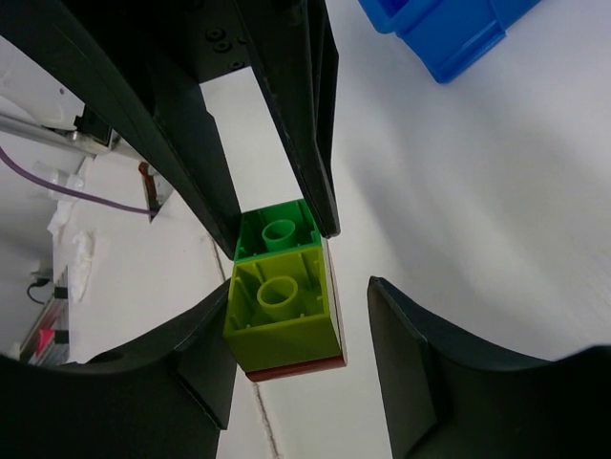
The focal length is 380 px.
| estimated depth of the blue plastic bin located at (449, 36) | 10 inches |
